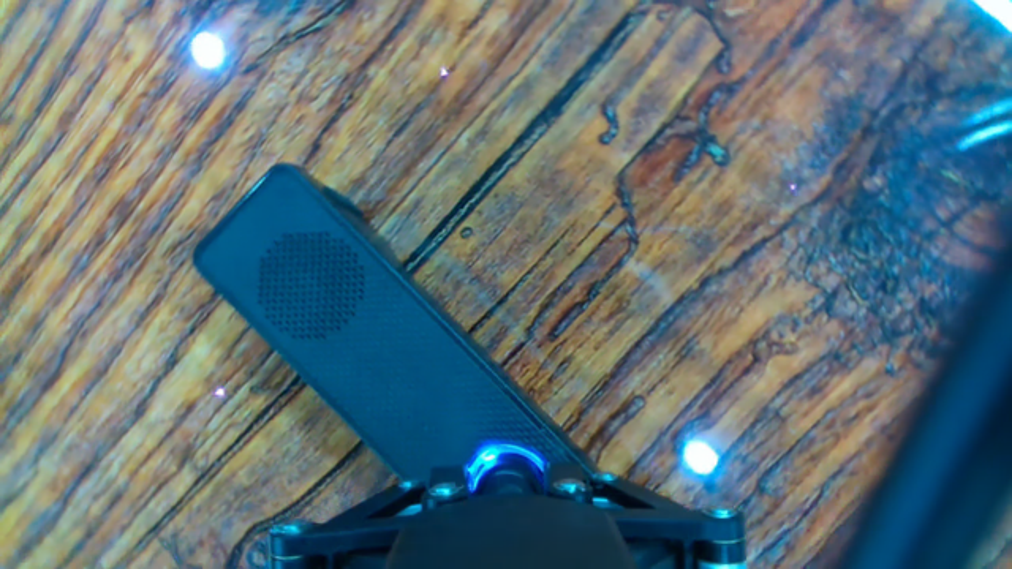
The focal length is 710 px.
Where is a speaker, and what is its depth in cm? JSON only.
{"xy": [293, 258], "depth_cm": 28.9}
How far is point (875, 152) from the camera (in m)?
0.31
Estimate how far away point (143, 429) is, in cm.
36.6
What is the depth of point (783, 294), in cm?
31.9
